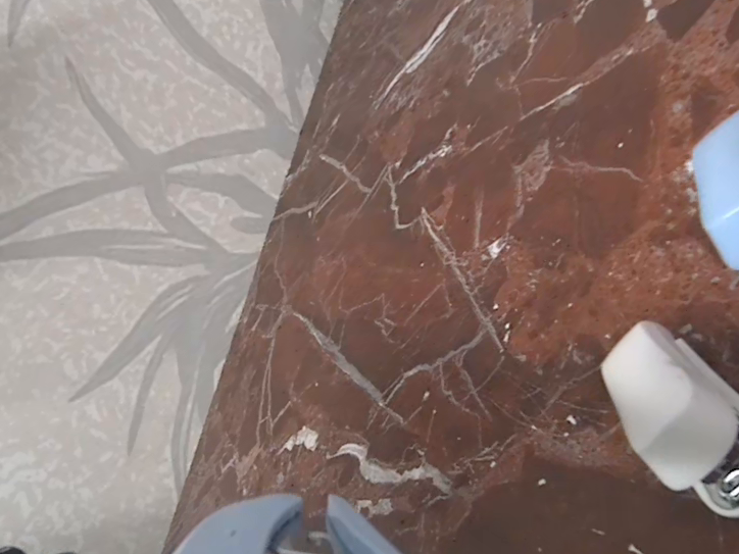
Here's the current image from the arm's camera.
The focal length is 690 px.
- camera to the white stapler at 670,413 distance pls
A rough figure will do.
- Roughly 0.19m.
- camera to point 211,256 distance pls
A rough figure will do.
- Roughly 0.73m.
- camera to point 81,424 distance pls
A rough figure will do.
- Roughly 0.65m.
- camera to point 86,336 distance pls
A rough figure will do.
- Roughly 0.66m.
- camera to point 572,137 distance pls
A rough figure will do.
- Roughly 0.33m.
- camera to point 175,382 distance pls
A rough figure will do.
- Roughly 0.70m.
